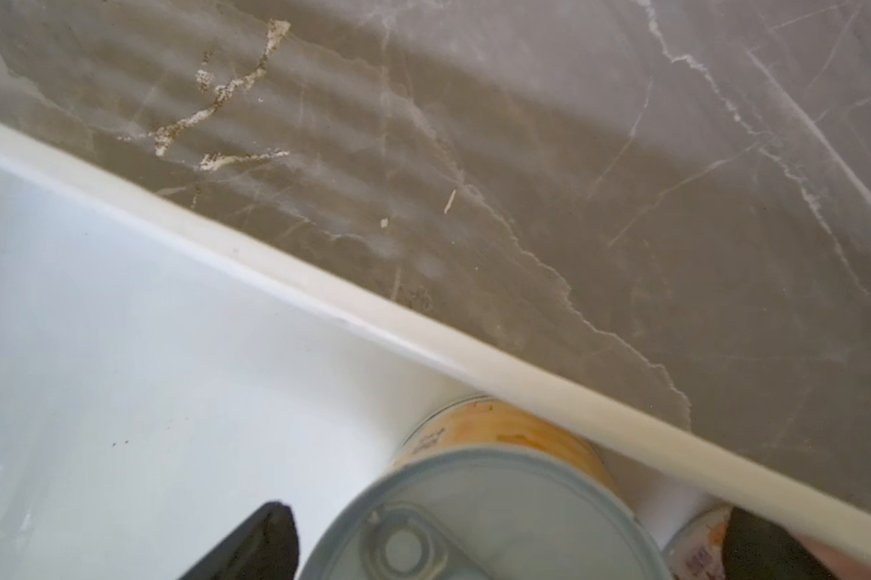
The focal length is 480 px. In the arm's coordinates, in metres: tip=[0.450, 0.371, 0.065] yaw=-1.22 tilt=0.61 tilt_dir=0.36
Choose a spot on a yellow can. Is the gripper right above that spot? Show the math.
Yellow can: at (493, 564)
Going straight down, the gripper lands at: (503, 529)
Error right in the image ≈ -0.003 m
Error up in the image ≈ -0.004 m
Image right, in the arm's axes = (cos(yaw), sin(yaw)) = (cos(-1.22), sin(-1.22)) = (0.344, -0.939)
Image up, in the arm's axes = (-sin(yaw), cos(yaw)) = (0.939, 0.344)
Move = error right · image right + error up · image up = -0.003 · (0.344, -0.939) + (-0.004) · (0.939, 0.344) = (-0.005, 0.001) m
Target = tip + move = (0.450, 0.371) + (-0.005, 0.001) = (0.445, 0.372) m
Distance to move = √((-0.005)² + 0.001²) = 0.005 m
Lined up (within 0.02 m)? 0.005 < 0.02, so yes
